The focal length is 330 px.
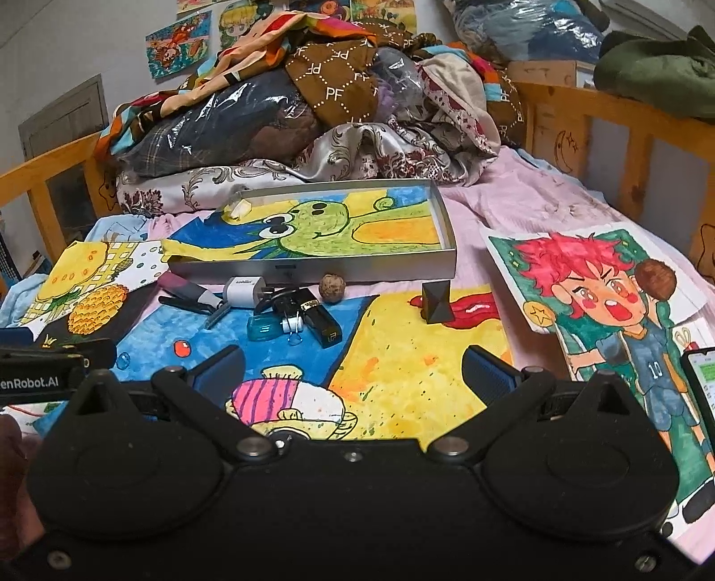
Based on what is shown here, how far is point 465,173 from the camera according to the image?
0.60 metres

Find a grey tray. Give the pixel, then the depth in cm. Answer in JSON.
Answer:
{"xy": [313, 268], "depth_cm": 36.5}

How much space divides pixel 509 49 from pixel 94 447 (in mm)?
1149

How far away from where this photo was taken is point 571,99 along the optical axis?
48.6cm

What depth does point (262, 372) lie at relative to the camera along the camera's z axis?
0.26 meters

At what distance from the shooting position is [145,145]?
0.58 metres

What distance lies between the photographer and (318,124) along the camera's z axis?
1.993ft

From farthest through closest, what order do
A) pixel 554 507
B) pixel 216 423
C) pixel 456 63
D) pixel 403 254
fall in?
pixel 456 63, pixel 403 254, pixel 216 423, pixel 554 507

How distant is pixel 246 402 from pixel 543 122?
785mm

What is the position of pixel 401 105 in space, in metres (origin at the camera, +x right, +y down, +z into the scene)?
(0.091, -0.357, 0.616)

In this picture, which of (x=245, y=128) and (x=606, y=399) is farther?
(x=245, y=128)

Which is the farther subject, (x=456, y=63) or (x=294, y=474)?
(x=456, y=63)

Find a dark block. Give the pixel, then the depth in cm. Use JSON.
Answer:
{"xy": [436, 302], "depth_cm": 30.0}

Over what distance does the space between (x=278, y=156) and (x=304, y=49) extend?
0.823 feet

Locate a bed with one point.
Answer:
[514, 201]

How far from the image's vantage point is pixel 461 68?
543 mm

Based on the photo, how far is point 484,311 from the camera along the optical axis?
306 mm

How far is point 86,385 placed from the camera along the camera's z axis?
0.07 metres

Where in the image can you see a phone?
[702,389]

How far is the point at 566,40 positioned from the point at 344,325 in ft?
3.52

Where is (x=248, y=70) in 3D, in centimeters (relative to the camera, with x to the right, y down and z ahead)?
(-22.4, -43.2, 56.5)

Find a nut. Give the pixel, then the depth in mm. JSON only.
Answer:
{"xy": [333, 287], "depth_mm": 332}
